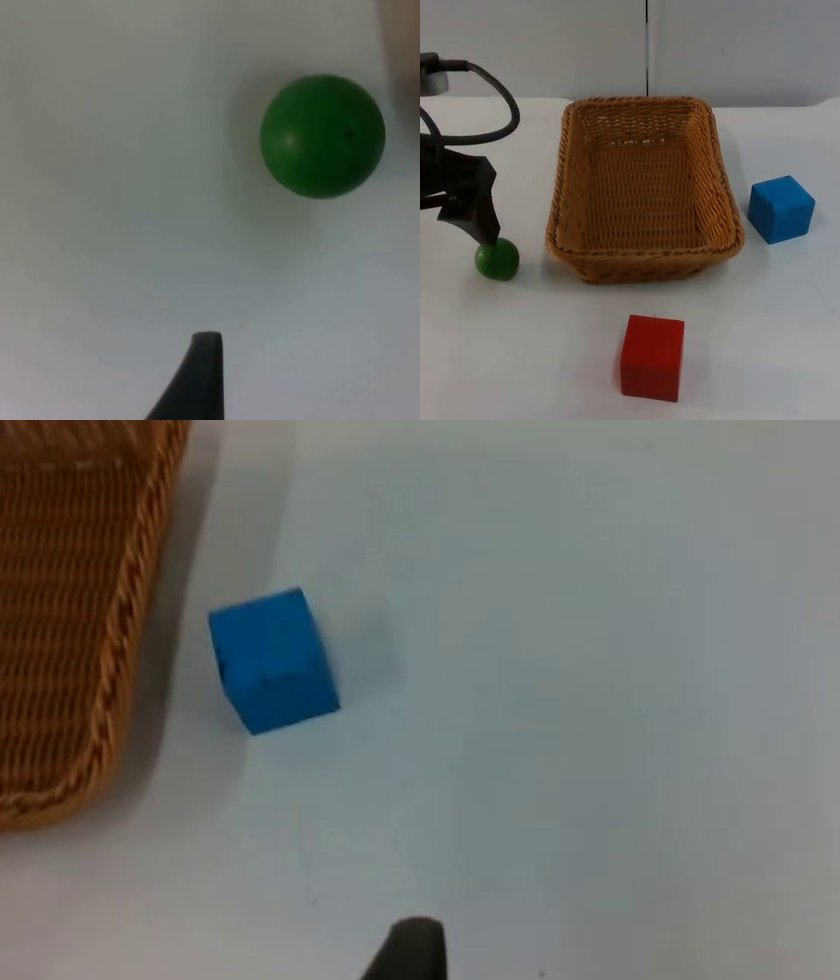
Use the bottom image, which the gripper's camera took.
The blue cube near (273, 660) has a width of fifty-two millimetres.
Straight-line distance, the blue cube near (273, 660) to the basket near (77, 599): one hundred forty-nine millimetres.
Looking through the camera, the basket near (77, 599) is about five hundred twenty-five millimetres away.
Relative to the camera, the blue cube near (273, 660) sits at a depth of four hundred fifty-four millimetres.
